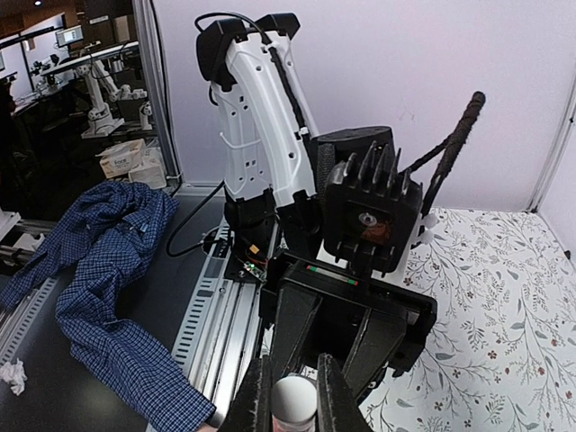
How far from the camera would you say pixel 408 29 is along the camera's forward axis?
0.511m

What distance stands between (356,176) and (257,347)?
1.324ft

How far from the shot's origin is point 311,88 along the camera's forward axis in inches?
24.45

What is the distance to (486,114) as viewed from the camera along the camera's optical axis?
59.3 centimetres

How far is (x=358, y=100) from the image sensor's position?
2.050 feet

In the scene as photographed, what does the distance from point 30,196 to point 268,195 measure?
2757 millimetres

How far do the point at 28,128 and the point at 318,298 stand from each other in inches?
132.38

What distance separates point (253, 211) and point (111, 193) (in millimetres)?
392

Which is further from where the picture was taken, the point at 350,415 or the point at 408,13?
the point at 408,13

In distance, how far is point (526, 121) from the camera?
580 millimetres

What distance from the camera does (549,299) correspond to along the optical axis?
453mm

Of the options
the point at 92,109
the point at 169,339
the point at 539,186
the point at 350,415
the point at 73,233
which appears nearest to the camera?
the point at 350,415

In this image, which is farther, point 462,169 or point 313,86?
point 462,169

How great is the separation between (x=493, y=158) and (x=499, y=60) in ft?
0.833

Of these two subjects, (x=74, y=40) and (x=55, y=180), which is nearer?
(x=55, y=180)

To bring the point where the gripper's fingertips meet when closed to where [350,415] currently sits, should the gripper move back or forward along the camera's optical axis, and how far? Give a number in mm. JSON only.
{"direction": "back", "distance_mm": 34}

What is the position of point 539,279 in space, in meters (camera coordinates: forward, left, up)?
(0.493, -0.534, -0.139)

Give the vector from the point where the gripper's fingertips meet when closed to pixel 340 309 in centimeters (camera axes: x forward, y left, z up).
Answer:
(5.7, -2.5, 0.4)

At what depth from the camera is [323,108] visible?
64.5 centimetres

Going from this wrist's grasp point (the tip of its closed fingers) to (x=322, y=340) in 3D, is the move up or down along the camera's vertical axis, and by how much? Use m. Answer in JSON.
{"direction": "down", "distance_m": 0.020}

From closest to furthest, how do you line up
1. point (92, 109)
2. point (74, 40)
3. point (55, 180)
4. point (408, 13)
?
point (408, 13), point (92, 109), point (55, 180), point (74, 40)

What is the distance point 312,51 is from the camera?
57.0 cm

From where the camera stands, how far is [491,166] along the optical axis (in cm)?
67.1

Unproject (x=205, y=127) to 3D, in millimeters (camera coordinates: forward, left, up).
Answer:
(695, 199, 207)

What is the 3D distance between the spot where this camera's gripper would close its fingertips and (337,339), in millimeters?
74

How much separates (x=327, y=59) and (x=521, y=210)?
0.703 m

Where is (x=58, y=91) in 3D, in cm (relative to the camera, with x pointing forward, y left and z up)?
(237.1, 237.4, 126.6)
